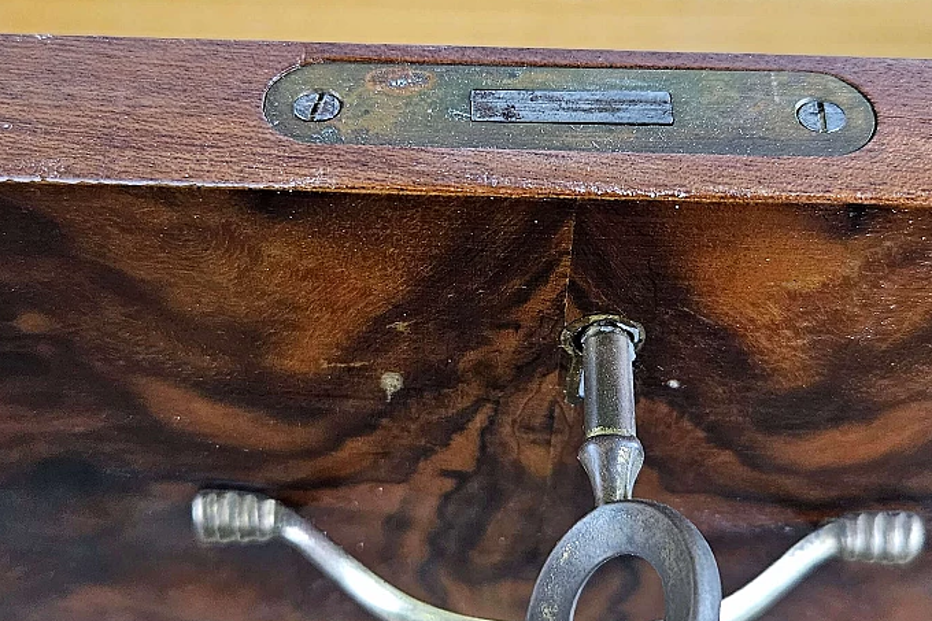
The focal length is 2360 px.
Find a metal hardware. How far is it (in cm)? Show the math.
Pixel: (607, 532)
Edge pixels: (198, 538), (913, 558)
Span in pixels = √((913 − 198)² + (558 − 538)²) = 715 px
Actual span ≈ 8.7 cm
Depth = focal length × actual span / span in pixels = 2360 × 8.7 / 715 = 28.7 cm
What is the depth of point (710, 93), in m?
0.30
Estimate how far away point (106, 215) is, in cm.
27.9
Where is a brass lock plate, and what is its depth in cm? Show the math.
Pixel: (568, 107)
Edge pixels: (262, 102), (873, 118)
Span in pixels = √((873 − 262)² + (118 − 102)²) = 611 px
Actual span ≈ 7.5 cm
Depth = focal length × actual span / span in pixels = 2360 × 7.5 / 611 = 29.0 cm
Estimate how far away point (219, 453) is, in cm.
31.8
